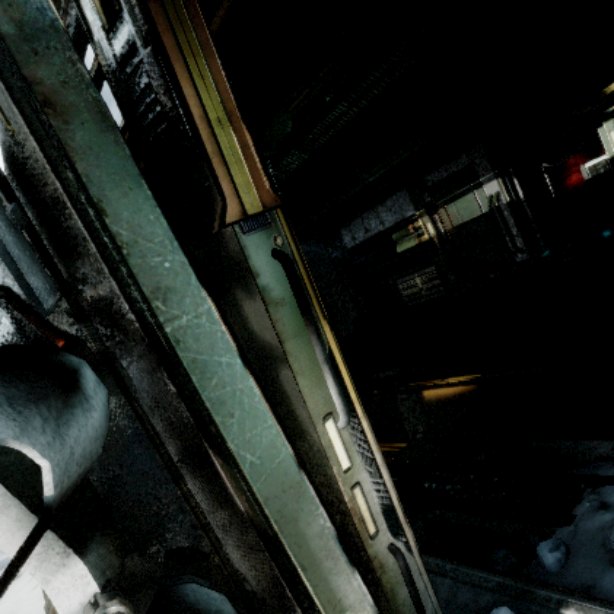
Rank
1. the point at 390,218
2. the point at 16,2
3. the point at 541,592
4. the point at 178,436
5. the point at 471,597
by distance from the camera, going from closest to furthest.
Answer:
the point at 16,2 < the point at 178,436 < the point at 541,592 < the point at 471,597 < the point at 390,218

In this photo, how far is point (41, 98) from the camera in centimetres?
112

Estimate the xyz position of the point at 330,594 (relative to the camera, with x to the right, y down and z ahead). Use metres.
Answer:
(0.06, 0.79, 1.20)

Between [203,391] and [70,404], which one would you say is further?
[203,391]

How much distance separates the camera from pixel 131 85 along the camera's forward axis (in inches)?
47.1

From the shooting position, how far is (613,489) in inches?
122

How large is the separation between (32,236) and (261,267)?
92cm

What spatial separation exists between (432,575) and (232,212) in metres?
2.42

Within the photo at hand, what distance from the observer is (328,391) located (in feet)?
4.16

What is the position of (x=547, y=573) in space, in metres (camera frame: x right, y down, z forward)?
(1.46, 1.63, 2.67)

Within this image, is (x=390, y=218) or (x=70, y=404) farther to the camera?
(x=390, y=218)

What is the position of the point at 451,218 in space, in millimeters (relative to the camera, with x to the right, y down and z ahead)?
(3043, -1811, 9983)

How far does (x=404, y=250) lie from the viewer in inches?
444

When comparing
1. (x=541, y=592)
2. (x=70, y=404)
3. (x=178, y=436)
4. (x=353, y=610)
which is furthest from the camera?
(x=541, y=592)

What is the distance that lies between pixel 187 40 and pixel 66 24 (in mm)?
595

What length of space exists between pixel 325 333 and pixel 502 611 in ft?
5.62

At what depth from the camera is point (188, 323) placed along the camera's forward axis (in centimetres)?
117

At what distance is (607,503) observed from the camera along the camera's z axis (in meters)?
2.92

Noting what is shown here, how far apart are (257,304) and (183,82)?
515mm

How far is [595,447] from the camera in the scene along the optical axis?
3618 millimetres

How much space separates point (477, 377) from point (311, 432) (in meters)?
5.60

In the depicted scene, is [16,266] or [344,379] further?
[344,379]

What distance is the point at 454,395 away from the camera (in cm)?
617
